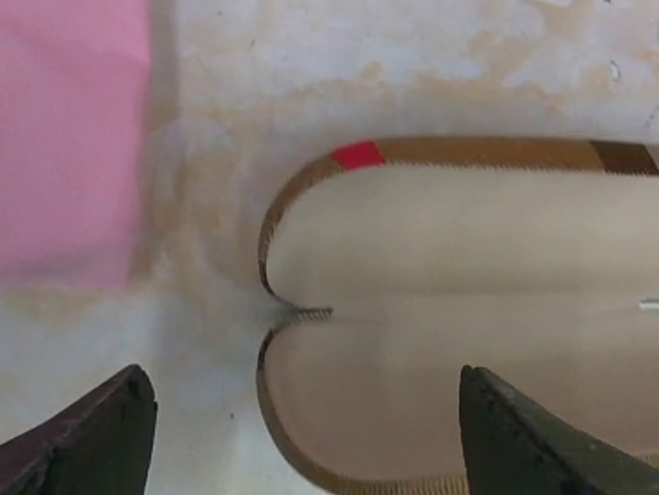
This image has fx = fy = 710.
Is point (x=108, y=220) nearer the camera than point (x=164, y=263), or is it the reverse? Point (x=108, y=220).
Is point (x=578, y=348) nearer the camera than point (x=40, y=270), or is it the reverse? Point (x=40, y=270).
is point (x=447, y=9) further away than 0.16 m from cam Yes.
